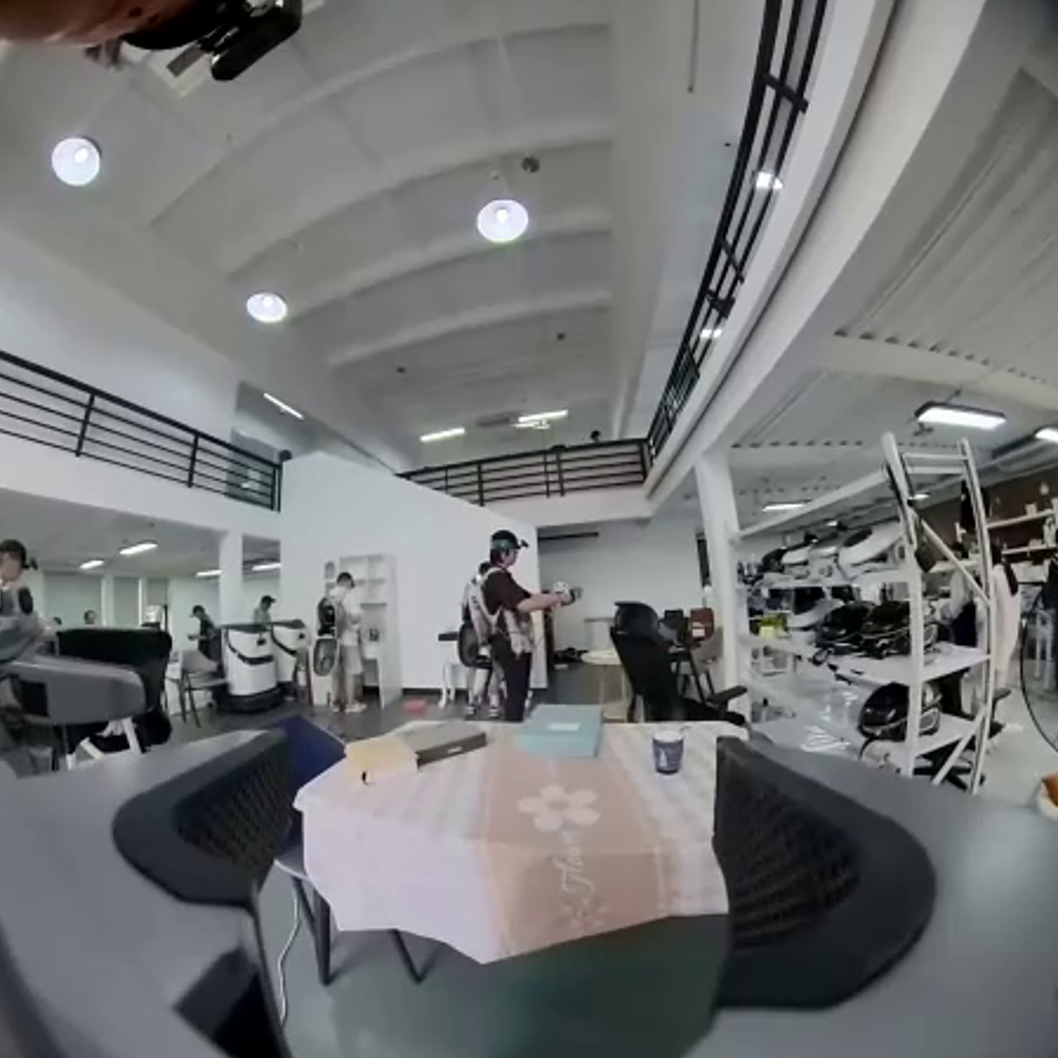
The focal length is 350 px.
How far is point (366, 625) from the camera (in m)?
4.50
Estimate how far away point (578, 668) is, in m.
5.50
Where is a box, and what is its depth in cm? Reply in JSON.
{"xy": [561, 726], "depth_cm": 102.1}
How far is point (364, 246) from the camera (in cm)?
392.6
